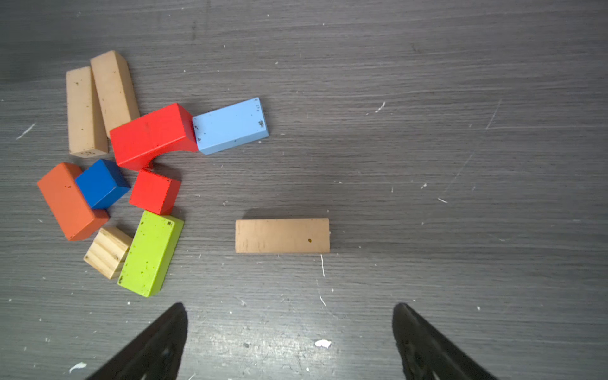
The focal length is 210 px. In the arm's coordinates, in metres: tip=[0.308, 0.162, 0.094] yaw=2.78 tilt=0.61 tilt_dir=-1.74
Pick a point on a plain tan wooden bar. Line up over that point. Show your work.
Plain tan wooden bar: pixel (262, 235)
Spot straight below the gripper: (305, 269)
Error right in the image ≈ -0.031 m
Error up in the image ≈ 0.027 m
Image right, in the arm's axes = (cos(yaw), sin(yaw)) = (cos(2.78), sin(2.78)) = (-0.935, 0.354)
Image up, in the arm's axes = (-sin(yaw), cos(yaw)) = (-0.354, -0.935)
Move = error right * image right + error up * image up = -0.031 * (-0.935, 0.354) + 0.027 * (-0.354, -0.935) = (0.019, -0.036) m
Goal = tip + move = (0.308, 0.162) + (0.019, -0.036) = (0.327, 0.126) m
Distance to move = sqrt(0.019^2 + (-0.036)^2) = 0.041 m
Lined up before the move (within 0.02 m)? 0.041 >= 0.02, so no
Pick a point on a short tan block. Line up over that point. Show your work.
Short tan block: pixel (106, 255)
Spot straight below the gripper: (305, 269)
Error right in the image ≈ -0.170 m
Error up in the image ≈ 0.011 m
Image right, in the arm's axes = (cos(yaw), sin(yaw)) = (cos(2.78), sin(2.78)) = (-0.935, 0.354)
Image up, in the arm's axes = (-sin(yaw), cos(yaw)) = (-0.354, -0.935)
Move = error right * image right + error up * image up = -0.170 * (-0.935, 0.354) + 0.011 * (-0.354, -0.935) = (0.155, -0.070) m
Goal = tip + move = (0.308, 0.162) + (0.155, -0.070) = (0.463, 0.092) m
Distance to move = sqrt(0.155^2 + (-0.070)^2) = 0.170 m
Lined up before the move (within 0.02 m)? 0.170 >= 0.02, so no
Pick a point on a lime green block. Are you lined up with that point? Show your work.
Lime green block: pixel (159, 230)
Spot straight below the gripper: (305, 269)
Error right in the image ≈ -0.121 m
Error up in the image ≈ 0.030 m
Image right, in the arm's axes = (cos(yaw), sin(yaw)) = (cos(2.78), sin(2.78)) = (-0.935, 0.354)
Image up, in the arm's axes = (-sin(yaw), cos(yaw)) = (-0.354, -0.935)
Move = error right * image right + error up * image up = -0.121 * (-0.935, 0.354) + 0.030 * (-0.354, -0.935) = (0.103, -0.071) m
Goal = tip + move = (0.308, 0.162) + (0.103, -0.071) = (0.411, 0.091) m
Distance to move = sqrt(0.103^2 + (-0.071)^2) = 0.125 m
Lined up (within 0.02 m)? 0.125 >= 0.02, so no
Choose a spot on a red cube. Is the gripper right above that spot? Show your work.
Red cube: pixel (155, 189)
Spot straight below the gripper: (305, 269)
Error right in the image ≈ -0.127 m
Error up in the image ≈ 0.063 m
Image right, in the arm's axes = (cos(yaw), sin(yaw)) = (cos(2.78), sin(2.78)) = (-0.935, 0.354)
Image up, in the arm's axes = (-sin(yaw), cos(yaw)) = (-0.354, -0.935)
Move = error right * image right + error up * image up = -0.127 * (-0.935, 0.354) + 0.063 * (-0.354, -0.935) = (0.096, -0.104) m
Goal = tip + move = (0.308, 0.162) + (0.096, -0.104) = (0.404, 0.058) m
Distance to move = sqrt(0.096^2 + (-0.104)^2) = 0.142 m
Lined up (within 0.02 m)? 0.142 >= 0.02, so no
